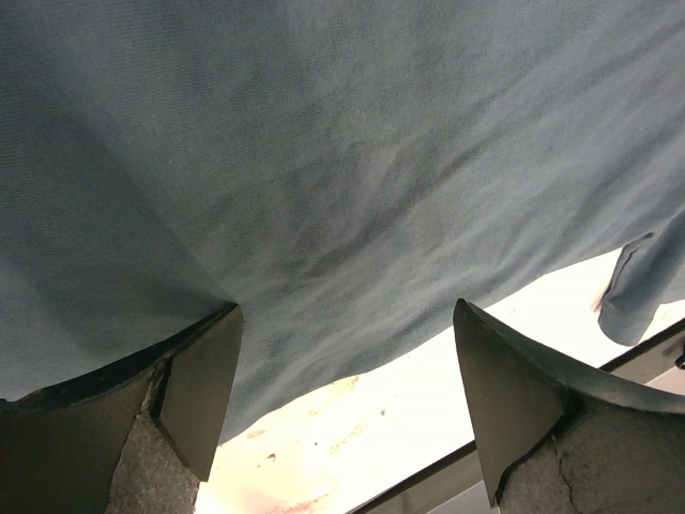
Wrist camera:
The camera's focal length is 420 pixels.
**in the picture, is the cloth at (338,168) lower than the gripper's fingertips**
no

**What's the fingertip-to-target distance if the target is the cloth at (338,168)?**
50mm

